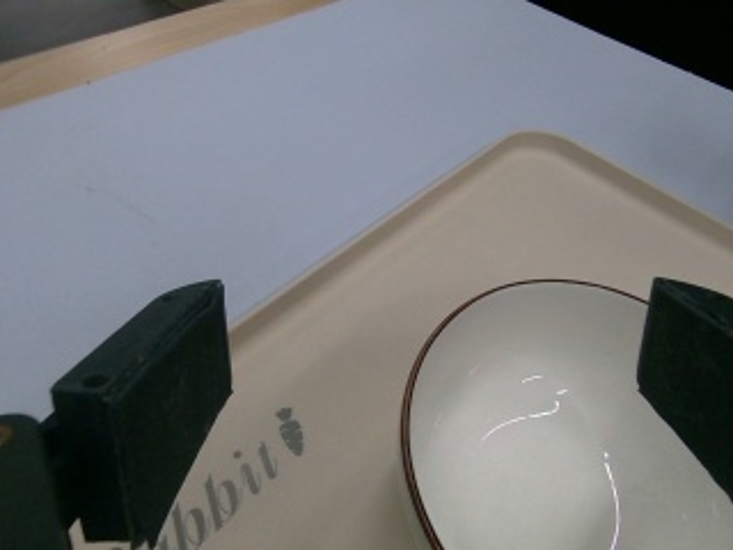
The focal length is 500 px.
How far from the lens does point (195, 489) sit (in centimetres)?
17.9

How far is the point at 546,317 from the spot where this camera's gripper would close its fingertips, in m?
0.081

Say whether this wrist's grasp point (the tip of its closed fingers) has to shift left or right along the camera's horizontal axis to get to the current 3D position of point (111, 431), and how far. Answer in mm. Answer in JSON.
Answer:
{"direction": "left", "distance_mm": 44}

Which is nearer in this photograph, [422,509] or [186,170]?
[422,509]

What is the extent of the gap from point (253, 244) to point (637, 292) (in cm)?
20.4

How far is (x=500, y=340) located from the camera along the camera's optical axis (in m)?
0.177

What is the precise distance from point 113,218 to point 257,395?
0.130 meters

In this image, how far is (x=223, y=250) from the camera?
0.834 feet

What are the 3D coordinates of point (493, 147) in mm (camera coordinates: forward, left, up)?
(308, -79, 79)

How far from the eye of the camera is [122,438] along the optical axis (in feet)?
0.203

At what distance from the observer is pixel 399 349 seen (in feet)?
0.734

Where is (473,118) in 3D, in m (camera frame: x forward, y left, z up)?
(0.349, -0.075, 0.111)

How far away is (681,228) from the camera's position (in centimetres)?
29.2

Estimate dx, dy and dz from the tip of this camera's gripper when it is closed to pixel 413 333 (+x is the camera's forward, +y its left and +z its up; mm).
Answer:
(116, -9, -19)

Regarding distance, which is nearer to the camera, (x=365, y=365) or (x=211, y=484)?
(x=211, y=484)

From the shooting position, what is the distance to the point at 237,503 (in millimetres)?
178

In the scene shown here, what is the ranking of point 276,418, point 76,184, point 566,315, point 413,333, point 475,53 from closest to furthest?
point 566,315
point 276,418
point 413,333
point 76,184
point 475,53

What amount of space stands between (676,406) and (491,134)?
282 millimetres

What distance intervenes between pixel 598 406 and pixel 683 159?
0.244m

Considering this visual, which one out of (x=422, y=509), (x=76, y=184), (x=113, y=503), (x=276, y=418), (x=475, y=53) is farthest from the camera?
(x=475, y=53)

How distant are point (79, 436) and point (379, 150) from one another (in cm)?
27.7

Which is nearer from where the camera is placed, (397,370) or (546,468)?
(546,468)

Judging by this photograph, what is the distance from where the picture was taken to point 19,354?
209 millimetres

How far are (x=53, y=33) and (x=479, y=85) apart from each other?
1.569 metres

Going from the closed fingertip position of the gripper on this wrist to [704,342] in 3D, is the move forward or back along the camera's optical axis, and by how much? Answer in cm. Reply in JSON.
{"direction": "back", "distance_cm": 3.4}

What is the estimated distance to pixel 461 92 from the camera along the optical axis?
369 millimetres

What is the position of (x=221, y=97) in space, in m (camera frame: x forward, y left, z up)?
(0.338, 0.098, 0.120)
